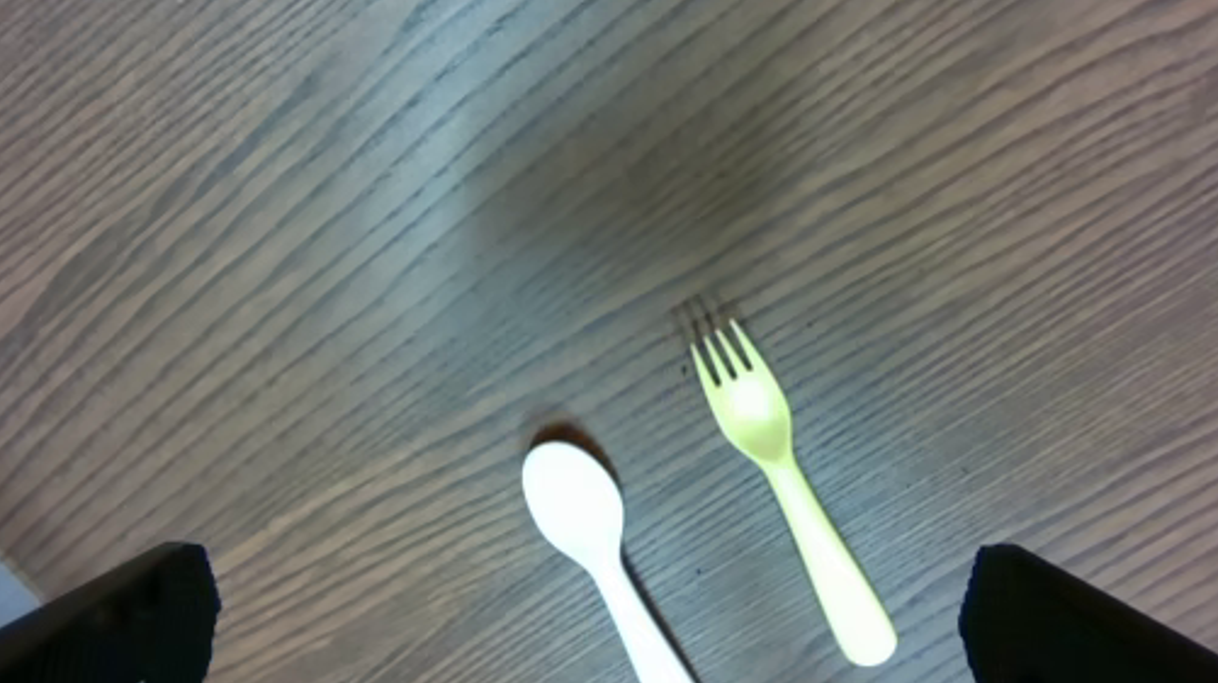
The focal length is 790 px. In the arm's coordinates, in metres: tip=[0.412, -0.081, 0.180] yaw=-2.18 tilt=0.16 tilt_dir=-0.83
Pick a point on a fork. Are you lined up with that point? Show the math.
Fork: pixel (747, 402)
Going straight down, the gripper lands at: (561, 257)
Gap right in the image ≈ 0.067 m
Gap up in the image ≈ -0.051 m
Image right, in the arm's axes = (cos(yaw), sin(yaw)) = (cos(-2.18), sin(-2.18)) = (-0.572, -0.820)
Image up, in the arm's axes = (-sin(yaw), cos(yaw)) = (0.820, -0.572)
Move = gap right × image right + gap up × image up = 0.067 × (-0.572, -0.820) + (-0.051) × (0.820, -0.572) = (-0.080, -0.026) m
Target = tip + move = (0.412, -0.081) + (-0.080, -0.026) = (0.332, -0.107) m
Distance to move = √((-0.080)² + (-0.026)²) = 0.084 m
Lined up (within 0.02 m)? 0.084 ≥ 0.02, so no
